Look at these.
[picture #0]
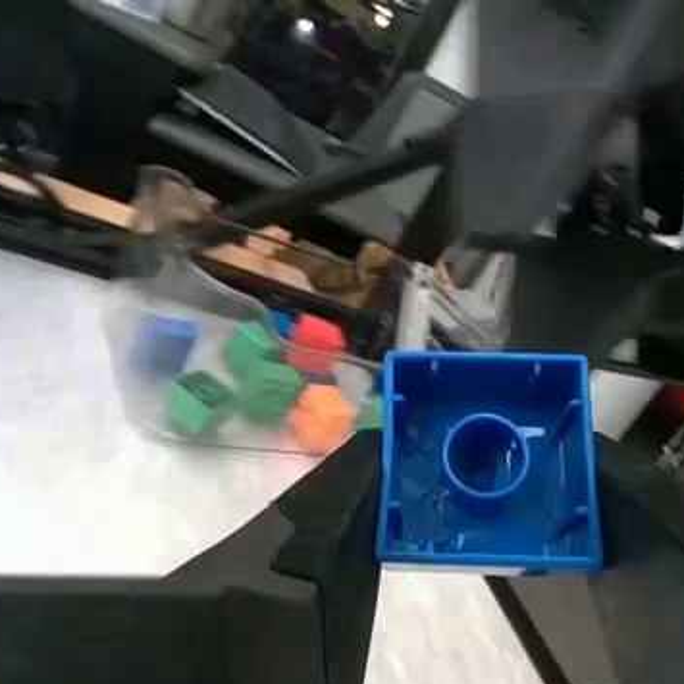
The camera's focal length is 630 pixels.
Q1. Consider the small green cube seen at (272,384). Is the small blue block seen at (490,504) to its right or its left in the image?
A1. right

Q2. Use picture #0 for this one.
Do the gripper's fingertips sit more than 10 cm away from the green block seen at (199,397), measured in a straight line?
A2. yes

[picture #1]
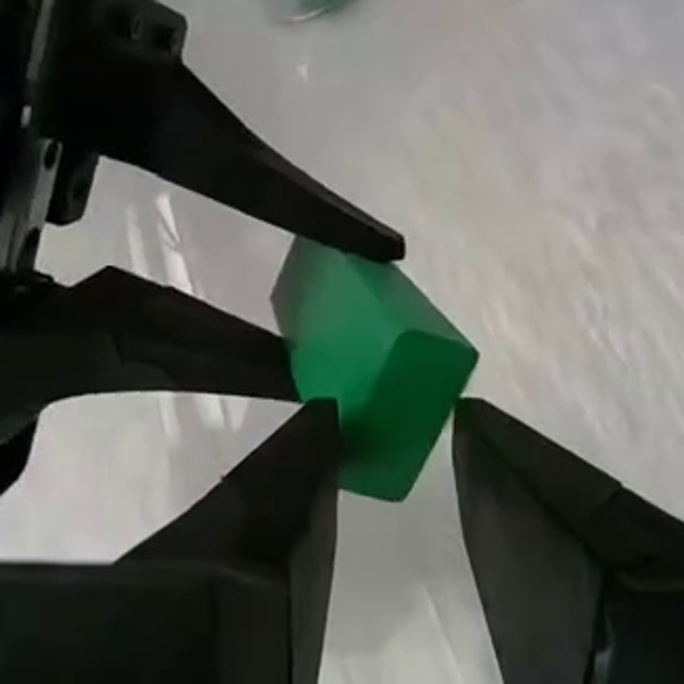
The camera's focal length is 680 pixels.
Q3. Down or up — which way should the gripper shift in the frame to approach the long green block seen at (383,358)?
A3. up

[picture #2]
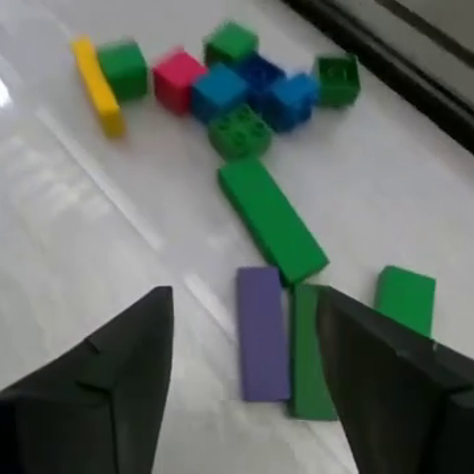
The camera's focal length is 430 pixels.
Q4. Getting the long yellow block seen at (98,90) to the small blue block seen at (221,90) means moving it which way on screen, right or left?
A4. right

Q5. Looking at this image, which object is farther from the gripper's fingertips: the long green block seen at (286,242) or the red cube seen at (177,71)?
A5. the red cube

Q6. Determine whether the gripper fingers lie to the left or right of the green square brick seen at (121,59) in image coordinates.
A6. right

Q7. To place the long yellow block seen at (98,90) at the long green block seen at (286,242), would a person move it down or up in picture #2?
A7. down

